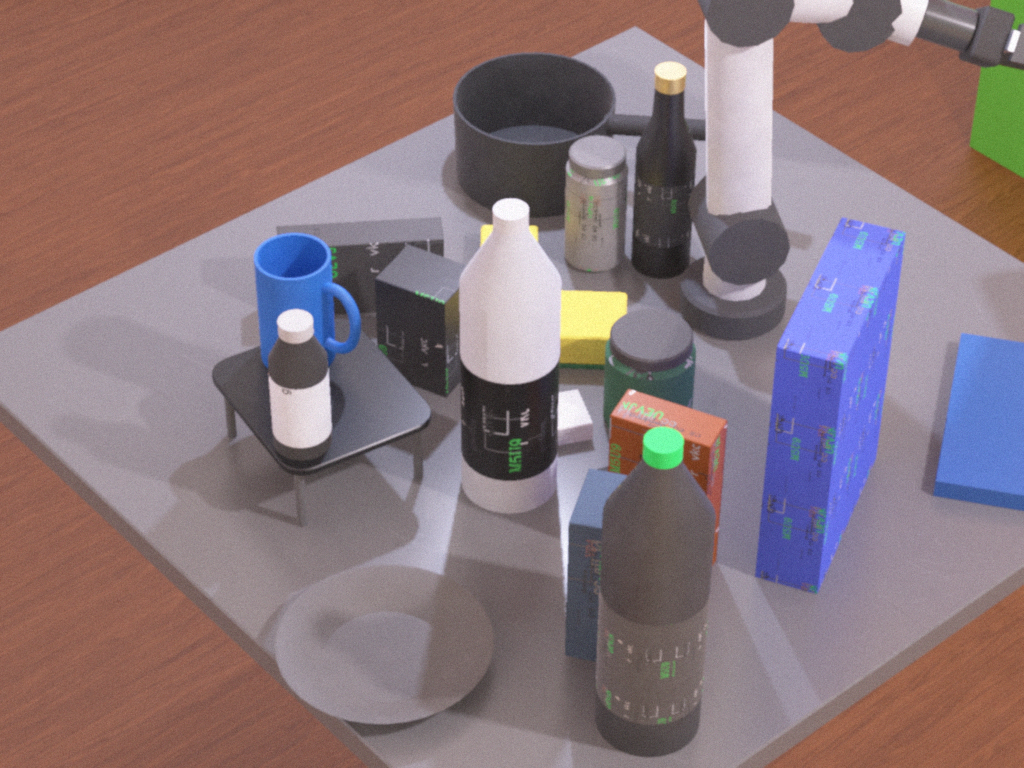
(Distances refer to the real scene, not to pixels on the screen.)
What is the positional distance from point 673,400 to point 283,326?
0.391 m

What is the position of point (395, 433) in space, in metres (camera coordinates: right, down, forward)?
(-0.104, 0.044, 2.273)

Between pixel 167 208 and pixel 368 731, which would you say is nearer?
pixel 368 731

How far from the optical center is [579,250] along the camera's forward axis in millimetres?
2559

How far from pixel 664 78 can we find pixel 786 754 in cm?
106.9

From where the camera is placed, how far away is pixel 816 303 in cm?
211.9

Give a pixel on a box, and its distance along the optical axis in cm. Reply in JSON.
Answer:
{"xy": [828, 403], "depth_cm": 209.2}

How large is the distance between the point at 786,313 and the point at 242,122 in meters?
1.852

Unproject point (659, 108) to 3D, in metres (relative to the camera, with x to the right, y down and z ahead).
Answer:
(0.143, -0.266, 2.458)

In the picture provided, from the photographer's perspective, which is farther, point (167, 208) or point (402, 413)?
point (167, 208)

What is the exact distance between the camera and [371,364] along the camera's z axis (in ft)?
7.694

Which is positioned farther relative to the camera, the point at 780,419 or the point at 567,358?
the point at 567,358

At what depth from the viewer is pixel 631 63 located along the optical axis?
2.868 metres

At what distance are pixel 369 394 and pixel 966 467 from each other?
550 mm

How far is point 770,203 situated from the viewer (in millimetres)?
2443

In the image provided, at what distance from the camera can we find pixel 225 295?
8.358ft

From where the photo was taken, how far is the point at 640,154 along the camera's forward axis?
2.493 metres

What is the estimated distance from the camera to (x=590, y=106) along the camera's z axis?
8.922 feet
